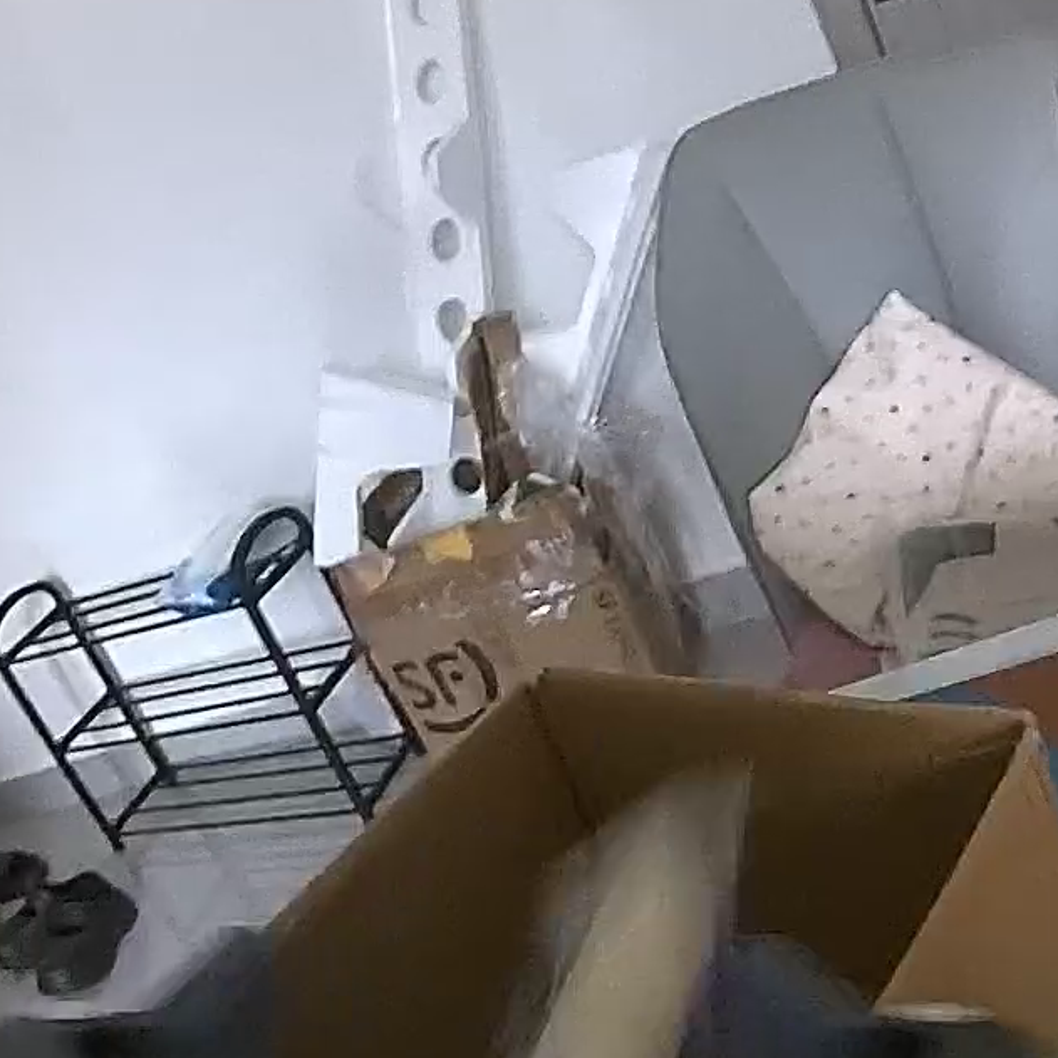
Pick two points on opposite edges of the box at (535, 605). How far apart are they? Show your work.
True size ≈ 40.5 cm
Opposite edges: (373, 668), (635, 567)
Apparent size = √((635 − 373)² + (668 − 567)²) = 281 px
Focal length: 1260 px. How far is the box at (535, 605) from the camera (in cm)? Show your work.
Depth = focal length × true size ÷ apparent size = 1260 × 40.5 ÷ 281 = 181.6 cm
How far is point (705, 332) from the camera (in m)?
0.935
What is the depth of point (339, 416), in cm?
163.8
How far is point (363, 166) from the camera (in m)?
1.749
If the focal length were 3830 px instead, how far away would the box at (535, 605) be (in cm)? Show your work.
Depth = focal length × true size ÷ apparent size = 3830 × 40.5 ÷ 281 = 552.0 cm
